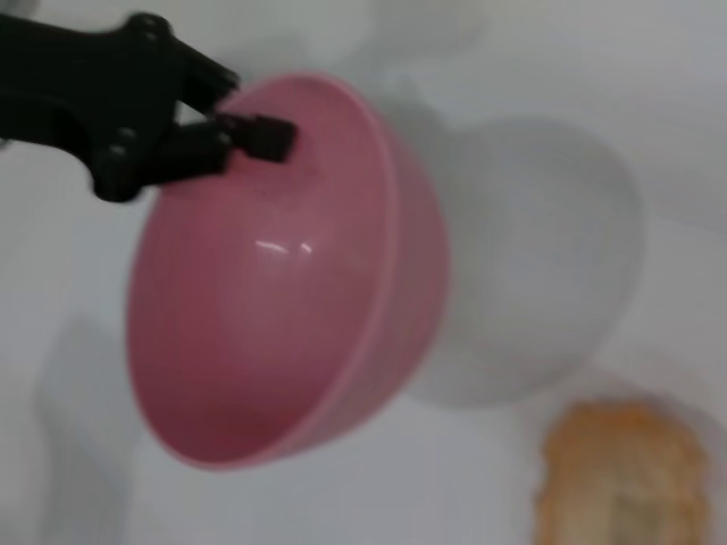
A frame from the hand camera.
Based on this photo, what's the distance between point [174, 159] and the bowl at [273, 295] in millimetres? Close to 94 mm.
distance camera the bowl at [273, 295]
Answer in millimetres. That's 351 mm.
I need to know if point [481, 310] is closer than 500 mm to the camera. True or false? True
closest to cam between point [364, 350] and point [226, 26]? Point [364, 350], I think.
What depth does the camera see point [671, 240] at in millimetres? About 297 mm from the camera.
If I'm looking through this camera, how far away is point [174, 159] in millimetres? I'd say 284 mm.
